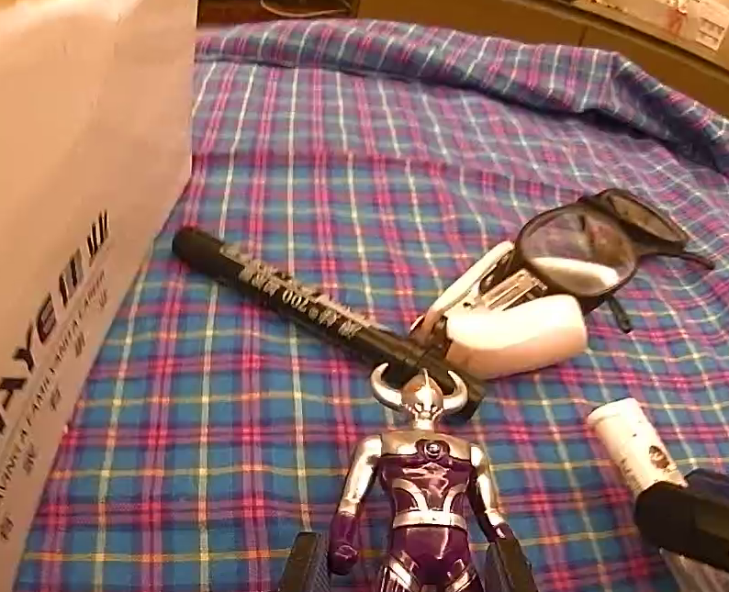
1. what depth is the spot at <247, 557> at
About 5.7 inches.
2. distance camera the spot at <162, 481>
The depth is 6.2 inches.
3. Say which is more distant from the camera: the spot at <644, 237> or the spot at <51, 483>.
That's the spot at <644, 237>.
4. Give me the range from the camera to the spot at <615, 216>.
Approximately 10.9 inches.
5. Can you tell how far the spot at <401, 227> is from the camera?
Maybe 10.5 inches.
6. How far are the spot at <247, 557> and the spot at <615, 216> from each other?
Estimated: 9.5 inches.
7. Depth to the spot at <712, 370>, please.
9.1 inches.
